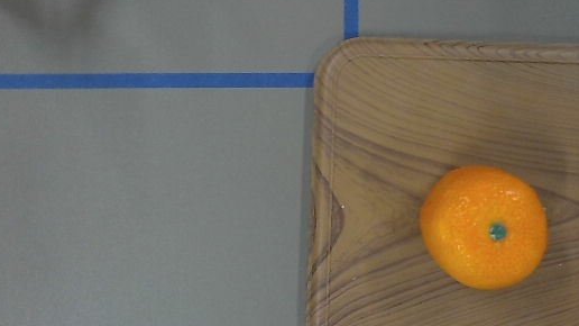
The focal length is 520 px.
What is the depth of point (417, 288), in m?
0.339
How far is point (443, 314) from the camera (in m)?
0.339
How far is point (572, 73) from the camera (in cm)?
34.3
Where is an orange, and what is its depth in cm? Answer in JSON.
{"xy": [483, 219], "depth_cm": 29.5}
